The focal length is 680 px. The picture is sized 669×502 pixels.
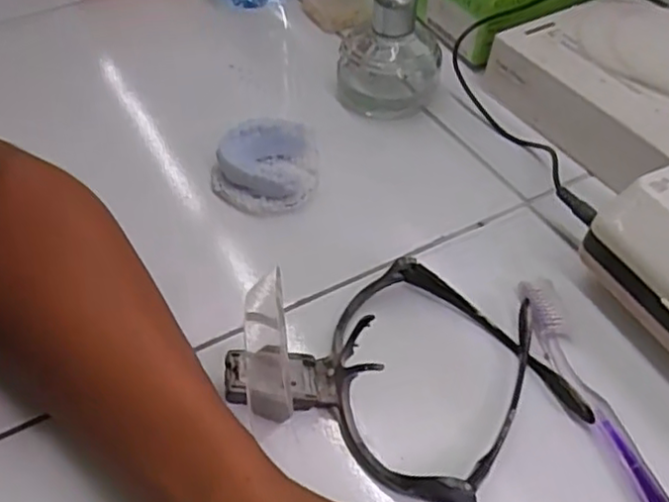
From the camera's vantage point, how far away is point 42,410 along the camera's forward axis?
0.33 m

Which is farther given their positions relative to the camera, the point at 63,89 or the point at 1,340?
the point at 63,89

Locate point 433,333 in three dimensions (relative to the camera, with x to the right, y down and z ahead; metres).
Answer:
(0.056, 0.047, 0.392)

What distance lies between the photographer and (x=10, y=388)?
13.14 inches

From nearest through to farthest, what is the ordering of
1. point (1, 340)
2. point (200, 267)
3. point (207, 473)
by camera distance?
point (207, 473) → point (1, 340) → point (200, 267)

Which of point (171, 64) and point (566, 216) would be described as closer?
point (566, 216)

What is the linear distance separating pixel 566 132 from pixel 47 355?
0.40 metres

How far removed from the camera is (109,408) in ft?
1.02

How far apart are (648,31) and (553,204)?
0.466 feet

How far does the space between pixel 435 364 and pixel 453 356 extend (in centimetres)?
1.1

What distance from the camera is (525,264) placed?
0.42 meters

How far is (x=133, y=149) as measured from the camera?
0.91 meters

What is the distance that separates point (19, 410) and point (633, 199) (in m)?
0.34

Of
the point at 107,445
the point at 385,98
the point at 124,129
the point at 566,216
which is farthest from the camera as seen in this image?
the point at 124,129

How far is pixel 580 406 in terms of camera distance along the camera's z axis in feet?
1.13

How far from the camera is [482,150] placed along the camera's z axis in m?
0.52

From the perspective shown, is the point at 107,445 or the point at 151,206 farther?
the point at 151,206

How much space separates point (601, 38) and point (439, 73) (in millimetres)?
112

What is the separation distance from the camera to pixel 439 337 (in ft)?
1.27

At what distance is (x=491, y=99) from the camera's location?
51.1cm

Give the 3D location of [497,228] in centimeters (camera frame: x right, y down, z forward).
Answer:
(10.1, -1.4, 43.4)

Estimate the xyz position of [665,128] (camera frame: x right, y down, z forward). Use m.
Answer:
(0.212, -0.079, 0.457)

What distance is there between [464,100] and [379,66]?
0.07m
